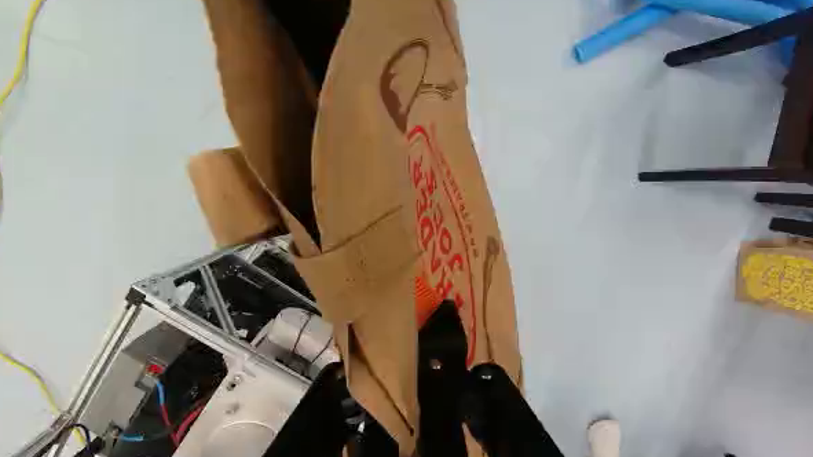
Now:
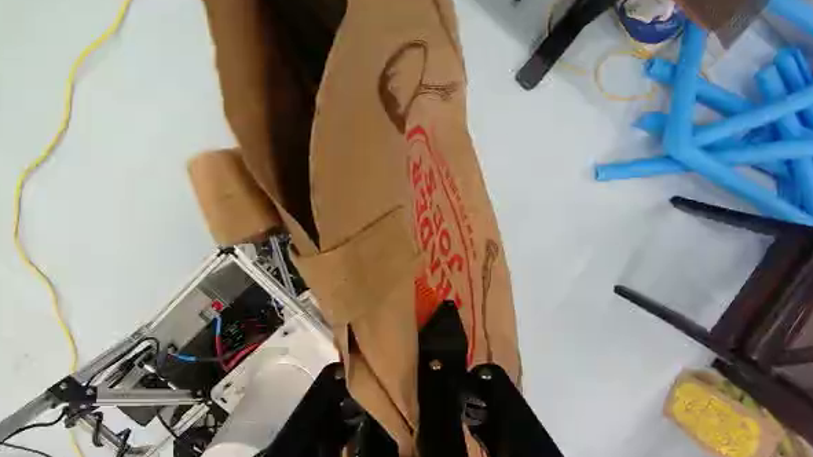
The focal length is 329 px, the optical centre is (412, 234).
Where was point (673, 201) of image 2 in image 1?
[668, 60]
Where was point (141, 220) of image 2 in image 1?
[107, 270]
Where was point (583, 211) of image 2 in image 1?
[577, 101]
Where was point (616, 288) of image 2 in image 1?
[641, 176]
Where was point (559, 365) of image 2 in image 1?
[608, 282]
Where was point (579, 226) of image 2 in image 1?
[578, 120]
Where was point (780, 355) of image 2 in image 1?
out of view
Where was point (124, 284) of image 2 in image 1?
hidden
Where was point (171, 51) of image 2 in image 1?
[82, 75]
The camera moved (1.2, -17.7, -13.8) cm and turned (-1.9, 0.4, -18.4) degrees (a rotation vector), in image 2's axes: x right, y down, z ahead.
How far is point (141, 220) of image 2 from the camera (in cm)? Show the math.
Same point in image 1: (107, 270)
Lens distortion: small
Corrected for the turn = (107, 270) rotated by (1.9, -0.4, 18.4) degrees = (108, 160)
Parallax in y = 160 - 220 = -60 px
Pixels from centre = 160 - 234 = -74 px
Depth = (focal length × move down - pixels from centre × move ahead) / parallax = (329 × (-17.7) - (-74) × (-13.8)) / (-60) = (-5823.3 - 1021.2) / (-60) = -6844.5 / (-60) = 114.1 cm
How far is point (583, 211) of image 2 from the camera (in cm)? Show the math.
Same point in image 1: (577, 101)
Lens distortion: small
Corrected for the turn = (577, 101) rotated by (1.9, -0.4, 18.4) degrees = (611, 148)
Parallax in y = 148 - 211 = -63 px
Pixels from centre = 148 - 234 = -86 px
Depth = (focal length × move down - pixels from centre × move ahead) / parallax = (329 × (-17.7) - (-86) × (-13.8)) / (-63) = (-5823.3 - 1186.8) / (-63) = -7010.1 / (-63) = 111.3 cm
